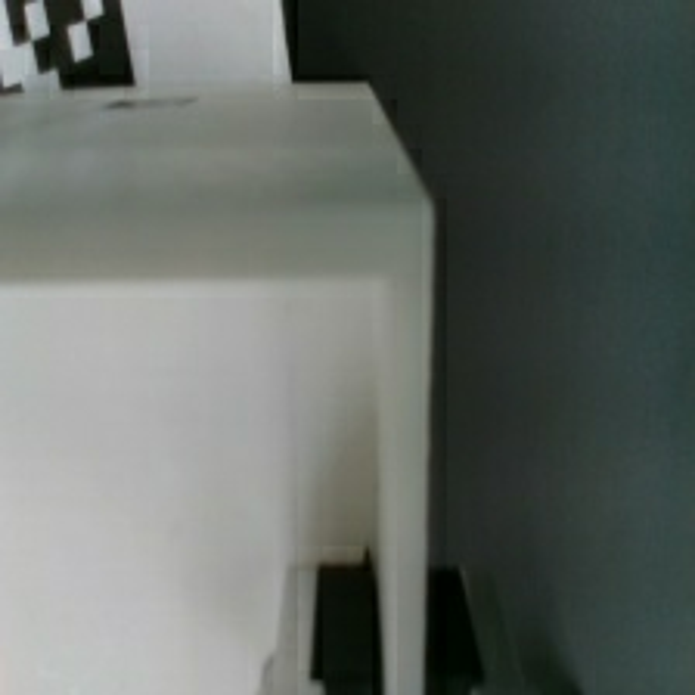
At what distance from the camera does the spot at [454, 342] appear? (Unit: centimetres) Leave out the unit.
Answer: 18
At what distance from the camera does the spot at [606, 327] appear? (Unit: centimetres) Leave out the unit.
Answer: 18
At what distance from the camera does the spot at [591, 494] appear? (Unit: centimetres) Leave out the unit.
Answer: 19
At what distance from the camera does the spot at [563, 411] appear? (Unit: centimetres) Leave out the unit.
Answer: 19
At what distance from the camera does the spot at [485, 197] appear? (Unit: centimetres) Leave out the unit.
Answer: 17
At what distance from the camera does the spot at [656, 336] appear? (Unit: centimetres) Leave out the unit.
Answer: 18
